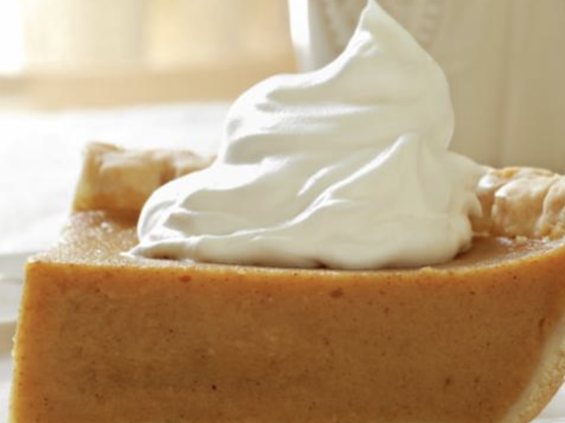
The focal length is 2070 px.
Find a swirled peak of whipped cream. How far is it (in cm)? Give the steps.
Location: (329, 168)
Edge pixels: (133, 252), (452, 120)
Size in pixels = √((452 - 133)² + (252 - 120)²) = 345 px
Real size ≈ 5.8 cm
Distance from the camera = focal length · real size / size in pixels = 2070 · 5.8 / 345 = 34.8 cm
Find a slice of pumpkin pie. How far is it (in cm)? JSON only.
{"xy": [323, 324], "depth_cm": 33.0}
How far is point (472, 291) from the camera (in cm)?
33.2
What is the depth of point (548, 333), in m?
0.336
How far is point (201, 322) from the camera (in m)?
0.330
